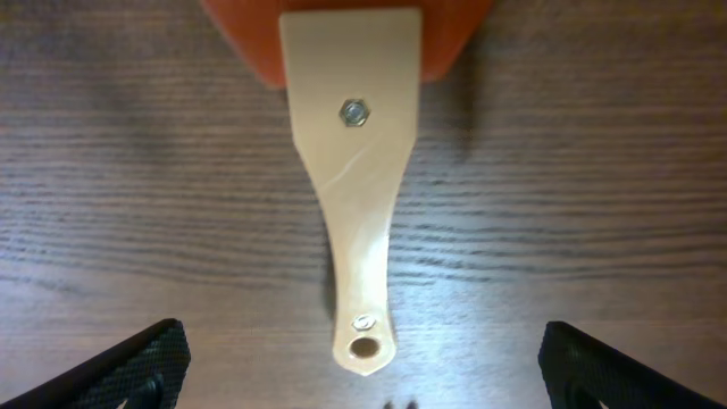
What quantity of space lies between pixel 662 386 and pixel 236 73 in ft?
0.39

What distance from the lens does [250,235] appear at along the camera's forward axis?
0.436ft

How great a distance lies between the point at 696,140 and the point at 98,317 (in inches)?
9.08

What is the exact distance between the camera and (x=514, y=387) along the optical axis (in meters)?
0.18

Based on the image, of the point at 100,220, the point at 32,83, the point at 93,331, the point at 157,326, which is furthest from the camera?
the point at 93,331

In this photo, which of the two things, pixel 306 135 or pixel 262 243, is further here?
pixel 262 243

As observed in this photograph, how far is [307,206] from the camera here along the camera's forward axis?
12.8 centimetres

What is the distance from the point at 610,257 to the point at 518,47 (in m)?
0.09

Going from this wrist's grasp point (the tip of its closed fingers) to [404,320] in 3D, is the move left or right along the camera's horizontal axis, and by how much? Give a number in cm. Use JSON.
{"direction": "right", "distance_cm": 1.9}

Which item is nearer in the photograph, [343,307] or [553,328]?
[553,328]

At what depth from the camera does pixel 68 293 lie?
14.3 centimetres

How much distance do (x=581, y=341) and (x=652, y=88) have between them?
0.09m

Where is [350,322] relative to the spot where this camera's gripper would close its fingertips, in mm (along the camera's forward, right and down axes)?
(37, -3, 8)

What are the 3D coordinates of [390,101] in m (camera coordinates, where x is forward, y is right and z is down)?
(0.095, 0.008, -0.026)

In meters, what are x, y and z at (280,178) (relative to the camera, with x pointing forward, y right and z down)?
(0.123, -0.027, -0.008)

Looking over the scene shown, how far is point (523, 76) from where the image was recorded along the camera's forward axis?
0.362ft

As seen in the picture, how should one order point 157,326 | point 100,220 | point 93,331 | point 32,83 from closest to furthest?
1. point 157,326
2. point 32,83
3. point 100,220
4. point 93,331

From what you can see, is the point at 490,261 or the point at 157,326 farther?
the point at 490,261

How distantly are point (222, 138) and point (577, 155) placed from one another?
117 millimetres

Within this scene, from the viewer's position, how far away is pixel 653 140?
0.12 m

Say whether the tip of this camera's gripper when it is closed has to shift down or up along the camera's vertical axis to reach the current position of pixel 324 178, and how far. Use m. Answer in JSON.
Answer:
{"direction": "up", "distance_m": 0.042}

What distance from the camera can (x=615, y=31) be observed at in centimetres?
10.5

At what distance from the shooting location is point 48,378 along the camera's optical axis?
16.4cm

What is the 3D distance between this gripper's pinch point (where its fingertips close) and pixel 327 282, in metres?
0.05

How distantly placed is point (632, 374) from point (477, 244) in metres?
0.07

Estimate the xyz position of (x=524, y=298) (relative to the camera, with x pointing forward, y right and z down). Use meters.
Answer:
(0.151, 0.068, 0.039)

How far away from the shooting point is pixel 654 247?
0.14 metres
